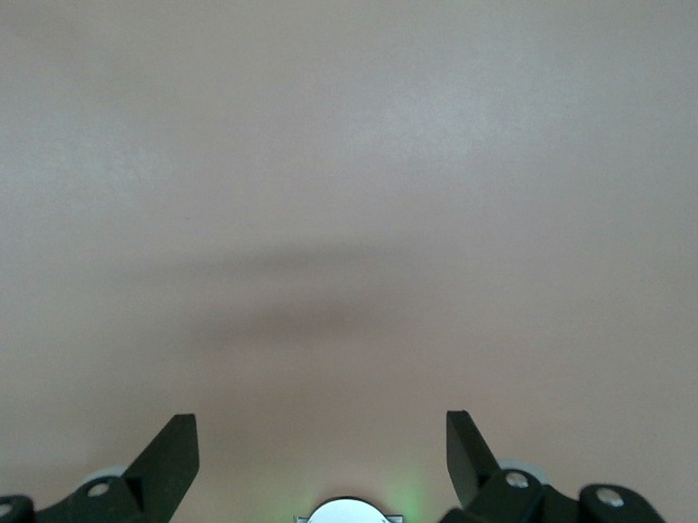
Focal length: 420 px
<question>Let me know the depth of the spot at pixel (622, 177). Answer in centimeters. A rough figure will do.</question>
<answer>59 centimeters</answer>
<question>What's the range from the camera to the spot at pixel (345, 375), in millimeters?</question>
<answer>673 millimeters</answer>
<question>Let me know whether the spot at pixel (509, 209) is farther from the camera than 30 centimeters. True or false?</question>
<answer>true</answer>
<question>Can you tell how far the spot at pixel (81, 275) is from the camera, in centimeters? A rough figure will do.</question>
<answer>66 centimeters</answer>
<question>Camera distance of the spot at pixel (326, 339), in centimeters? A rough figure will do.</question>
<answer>66 centimeters</answer>
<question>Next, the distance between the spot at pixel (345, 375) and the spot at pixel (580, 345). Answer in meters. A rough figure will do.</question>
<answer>0.36 meters</answer>
